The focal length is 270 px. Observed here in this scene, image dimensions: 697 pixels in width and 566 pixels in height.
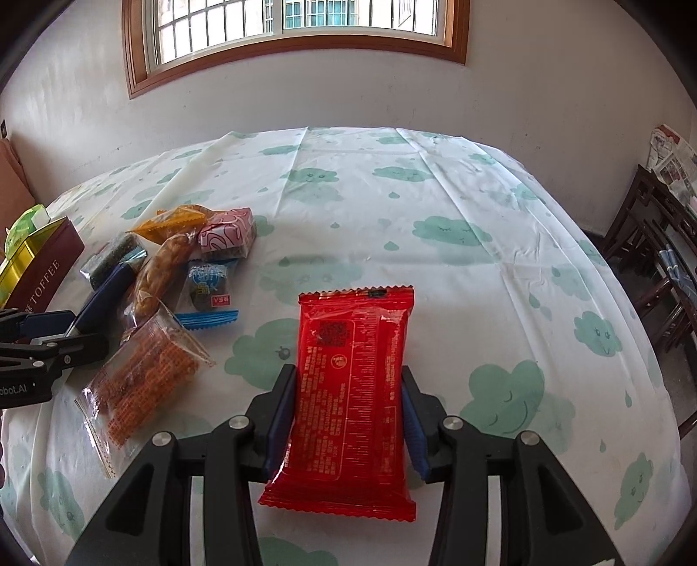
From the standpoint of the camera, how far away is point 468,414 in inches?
4.52

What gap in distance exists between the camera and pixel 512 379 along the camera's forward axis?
125 millimetres

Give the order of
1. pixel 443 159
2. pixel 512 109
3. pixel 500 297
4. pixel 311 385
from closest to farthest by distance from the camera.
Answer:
1. pixel 311 385
2. pixel 500 297
3. pixel 443 159
4. pixel 512 109

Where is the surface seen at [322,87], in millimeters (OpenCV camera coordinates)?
(-83, -858, 819)

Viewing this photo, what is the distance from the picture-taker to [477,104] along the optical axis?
812mm

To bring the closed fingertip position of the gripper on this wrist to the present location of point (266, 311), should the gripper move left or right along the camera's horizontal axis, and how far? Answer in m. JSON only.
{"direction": "left", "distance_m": 0.047}

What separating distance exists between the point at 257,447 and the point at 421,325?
0.112 m

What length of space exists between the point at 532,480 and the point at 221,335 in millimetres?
158

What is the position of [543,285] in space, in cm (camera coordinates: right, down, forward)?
(16.2, -1.3, 17.3)

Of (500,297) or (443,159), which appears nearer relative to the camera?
(500,297)

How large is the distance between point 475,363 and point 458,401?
0.085ft

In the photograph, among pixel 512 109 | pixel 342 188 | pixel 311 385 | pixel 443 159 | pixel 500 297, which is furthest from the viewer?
pixel 512 109

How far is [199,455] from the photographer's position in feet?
0.206

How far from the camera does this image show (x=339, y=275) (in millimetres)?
175

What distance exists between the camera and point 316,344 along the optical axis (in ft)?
0.395

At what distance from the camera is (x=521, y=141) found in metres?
0.896

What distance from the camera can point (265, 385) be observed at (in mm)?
126

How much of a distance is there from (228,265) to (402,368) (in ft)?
0.408

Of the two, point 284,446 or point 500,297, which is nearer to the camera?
point 284,446

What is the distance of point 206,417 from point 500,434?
0.148 metres

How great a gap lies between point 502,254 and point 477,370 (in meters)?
0.117

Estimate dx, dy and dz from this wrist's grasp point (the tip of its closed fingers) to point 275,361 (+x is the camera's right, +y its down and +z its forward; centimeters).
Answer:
(-3.7, -0.5, 0.6)

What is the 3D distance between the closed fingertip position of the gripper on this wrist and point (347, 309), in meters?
0.033

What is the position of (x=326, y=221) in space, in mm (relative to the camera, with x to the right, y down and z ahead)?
(-14, -66, 216)

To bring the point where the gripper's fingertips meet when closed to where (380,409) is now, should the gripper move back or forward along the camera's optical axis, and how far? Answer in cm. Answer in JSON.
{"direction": "back", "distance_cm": 3.0}

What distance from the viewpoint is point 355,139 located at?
0.381 meters

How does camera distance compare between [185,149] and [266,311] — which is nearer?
[266,311]
